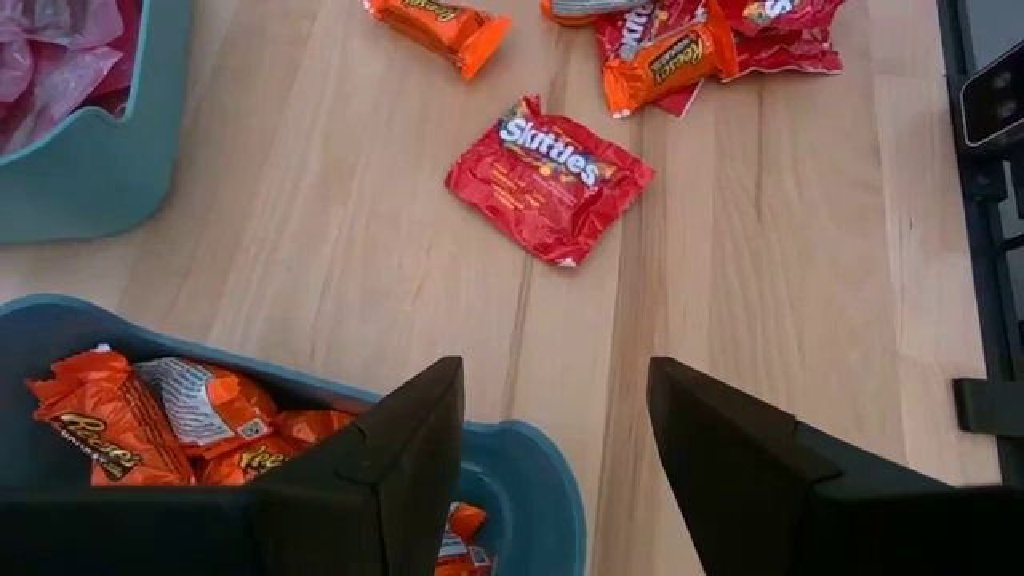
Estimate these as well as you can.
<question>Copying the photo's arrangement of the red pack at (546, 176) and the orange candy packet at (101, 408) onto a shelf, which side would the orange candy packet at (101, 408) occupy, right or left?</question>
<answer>left</answer>
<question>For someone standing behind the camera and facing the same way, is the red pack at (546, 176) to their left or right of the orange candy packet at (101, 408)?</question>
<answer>right</answer>
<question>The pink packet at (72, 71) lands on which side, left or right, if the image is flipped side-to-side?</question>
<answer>right</answer>
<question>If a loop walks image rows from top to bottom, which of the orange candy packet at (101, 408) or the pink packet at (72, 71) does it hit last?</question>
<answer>the orange candy packet</answer>
